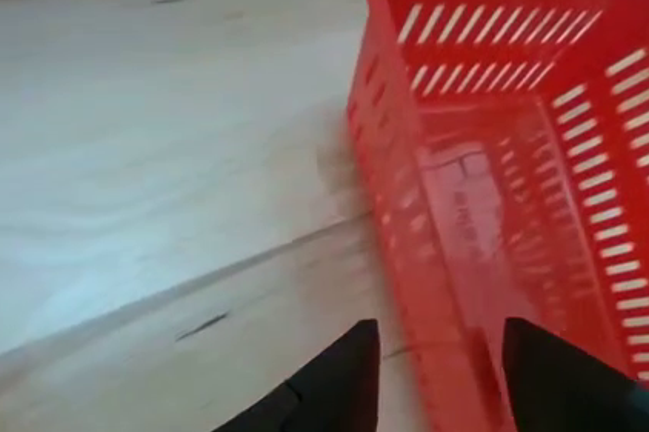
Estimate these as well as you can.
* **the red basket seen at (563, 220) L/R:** Right
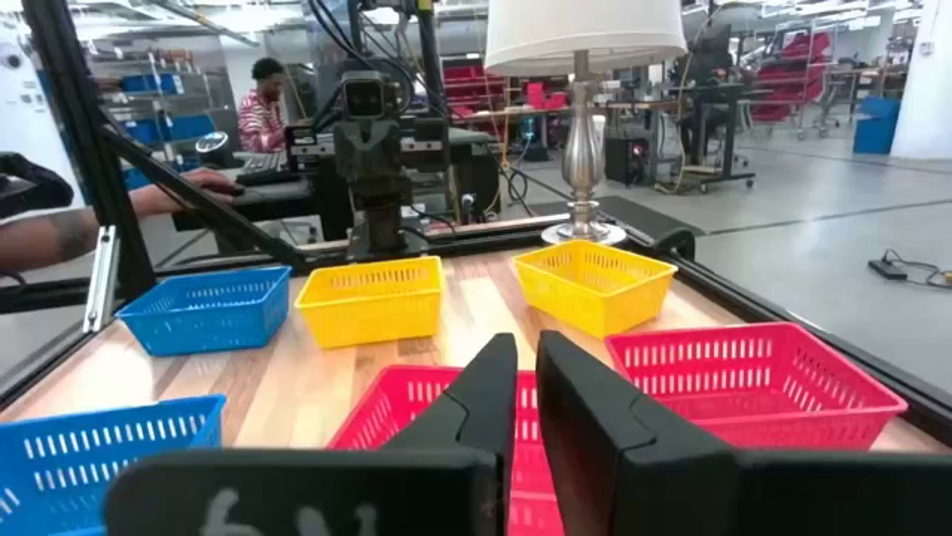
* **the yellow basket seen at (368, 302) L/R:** Left
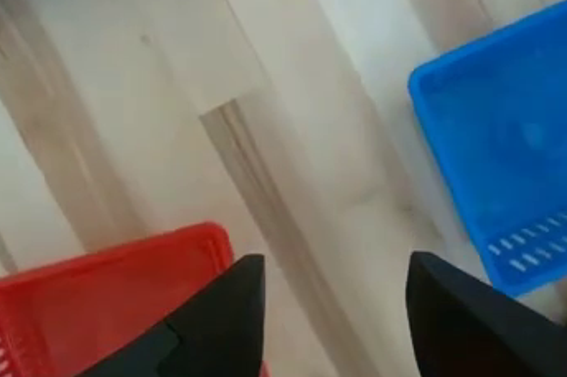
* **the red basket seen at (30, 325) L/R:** Left
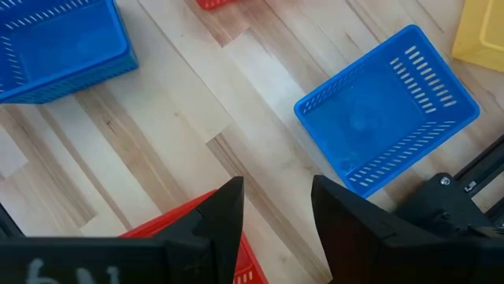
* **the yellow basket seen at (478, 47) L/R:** Right
